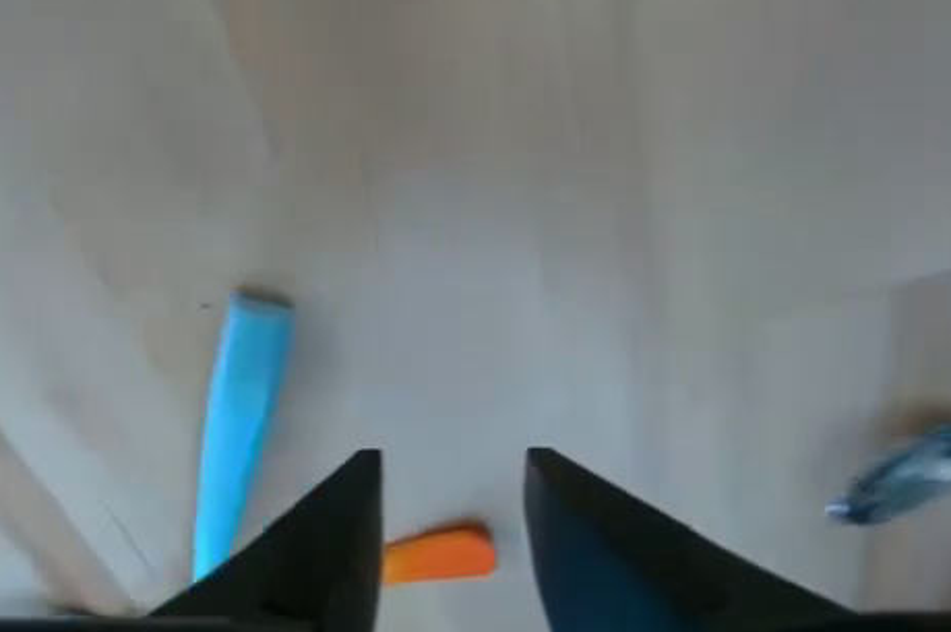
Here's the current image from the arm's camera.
Q: Locate the orange handle and estimate the distance from the camera (centimeters). If something is missing from the image, reply "N/A".
A: <437, 554>, 18 centimeters
Q: The light blue handle at <236, 434> sits on which side of the fingers, left or right? If something is missing from the image, reply "N/A".
A: left
